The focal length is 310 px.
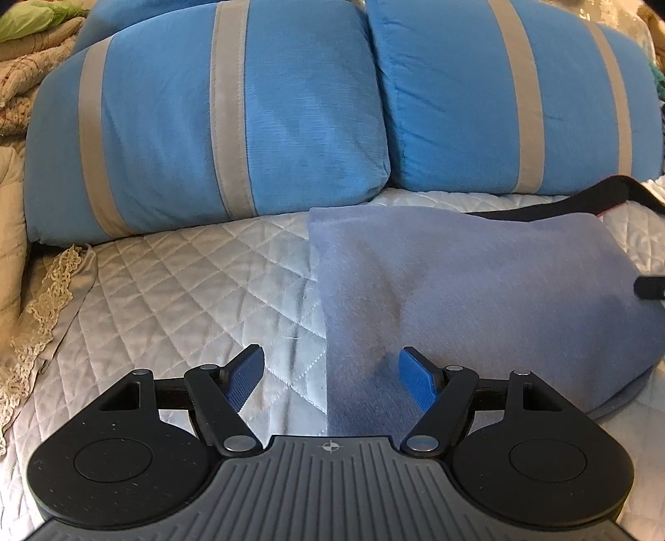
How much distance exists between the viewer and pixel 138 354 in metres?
0.241

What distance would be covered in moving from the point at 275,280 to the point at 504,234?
8.44 inches

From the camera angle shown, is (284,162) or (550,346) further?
(284,162)

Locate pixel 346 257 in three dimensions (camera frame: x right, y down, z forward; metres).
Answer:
(0.012, -0.017, 0.222)

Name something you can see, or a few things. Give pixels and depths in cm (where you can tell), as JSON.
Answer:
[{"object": "folded lavender garment", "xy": [478, 300], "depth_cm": 19.1}, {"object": "black strap", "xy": [574, 206]}]

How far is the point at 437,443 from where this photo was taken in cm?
6.0

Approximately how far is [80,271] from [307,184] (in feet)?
1.152

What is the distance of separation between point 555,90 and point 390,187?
0.962 feet

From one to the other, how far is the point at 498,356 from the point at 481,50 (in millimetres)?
375

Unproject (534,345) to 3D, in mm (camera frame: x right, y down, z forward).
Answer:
(129, 40, 162)

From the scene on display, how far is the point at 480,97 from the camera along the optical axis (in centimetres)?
30.6

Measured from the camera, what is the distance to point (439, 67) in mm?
300

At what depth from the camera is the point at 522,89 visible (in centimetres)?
29.0

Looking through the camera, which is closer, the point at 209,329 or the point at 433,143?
the point at 209,329

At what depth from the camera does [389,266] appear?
0.217 metres

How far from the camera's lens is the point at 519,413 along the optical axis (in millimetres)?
66

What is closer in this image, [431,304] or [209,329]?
[431,304]

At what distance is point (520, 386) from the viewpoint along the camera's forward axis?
0.078 metres
